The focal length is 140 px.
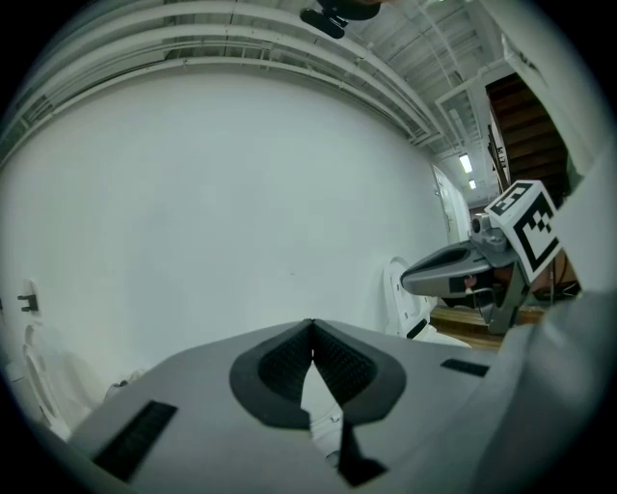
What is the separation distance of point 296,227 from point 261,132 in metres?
0.586

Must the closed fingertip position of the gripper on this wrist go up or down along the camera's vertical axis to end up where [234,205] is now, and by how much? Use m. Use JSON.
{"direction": "up", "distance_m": 0.240}

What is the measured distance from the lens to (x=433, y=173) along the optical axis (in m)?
2.002

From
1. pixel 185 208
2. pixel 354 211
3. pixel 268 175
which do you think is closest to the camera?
pixel 185 208

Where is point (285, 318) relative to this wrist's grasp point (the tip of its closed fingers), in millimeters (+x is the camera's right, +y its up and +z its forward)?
(-112, -277, 516)

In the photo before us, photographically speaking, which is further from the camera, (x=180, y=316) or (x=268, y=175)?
(x=268, y=175)

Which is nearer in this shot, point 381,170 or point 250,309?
point 250,309

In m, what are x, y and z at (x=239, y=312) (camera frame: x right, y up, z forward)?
(-0.286, -0.271, 0.544)

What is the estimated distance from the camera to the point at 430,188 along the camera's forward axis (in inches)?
68.85

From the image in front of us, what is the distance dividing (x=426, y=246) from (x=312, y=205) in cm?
147.2

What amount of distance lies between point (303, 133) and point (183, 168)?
0.719 m

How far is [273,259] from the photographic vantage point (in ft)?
2.093

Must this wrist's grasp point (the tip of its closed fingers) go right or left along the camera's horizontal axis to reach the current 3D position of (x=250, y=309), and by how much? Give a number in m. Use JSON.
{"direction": "left", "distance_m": 0.254}

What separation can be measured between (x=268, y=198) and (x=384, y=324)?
1.121m

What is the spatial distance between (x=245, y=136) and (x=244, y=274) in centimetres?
71.3

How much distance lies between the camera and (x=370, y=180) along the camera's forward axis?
102.5 centimetres

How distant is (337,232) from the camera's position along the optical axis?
0.816 meters

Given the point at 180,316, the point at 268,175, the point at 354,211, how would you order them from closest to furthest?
the point at 180,316
the point at 268,175
the point at 354,211

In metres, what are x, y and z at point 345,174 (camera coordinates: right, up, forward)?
(0.252, 0.496, 0.908)

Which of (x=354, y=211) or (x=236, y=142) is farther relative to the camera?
(x=354, y=211)

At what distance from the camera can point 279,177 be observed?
0.694 meters

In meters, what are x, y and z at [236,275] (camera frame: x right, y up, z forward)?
(-0.296, -0.117, 0.560)

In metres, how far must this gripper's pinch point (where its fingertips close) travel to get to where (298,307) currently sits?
0.599

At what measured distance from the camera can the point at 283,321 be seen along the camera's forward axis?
24.38 inches

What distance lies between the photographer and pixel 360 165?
0.994 meters

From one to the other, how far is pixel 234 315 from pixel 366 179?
1.185m

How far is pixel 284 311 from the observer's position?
62.8 centimetres
